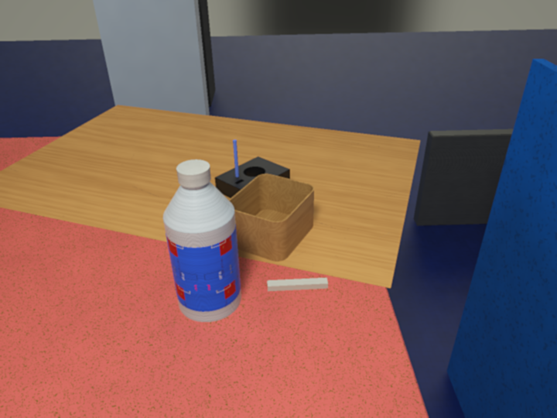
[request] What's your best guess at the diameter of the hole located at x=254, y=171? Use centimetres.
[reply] 3.4
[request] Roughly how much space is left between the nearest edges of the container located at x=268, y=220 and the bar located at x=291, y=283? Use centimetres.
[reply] 4.1
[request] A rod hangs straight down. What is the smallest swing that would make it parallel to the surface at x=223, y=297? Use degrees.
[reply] 0
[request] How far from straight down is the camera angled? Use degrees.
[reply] 57
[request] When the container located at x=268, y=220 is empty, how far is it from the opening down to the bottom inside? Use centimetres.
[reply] 5.6
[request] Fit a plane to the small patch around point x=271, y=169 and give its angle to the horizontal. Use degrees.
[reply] 0
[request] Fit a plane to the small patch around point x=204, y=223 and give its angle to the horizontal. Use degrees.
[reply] 57
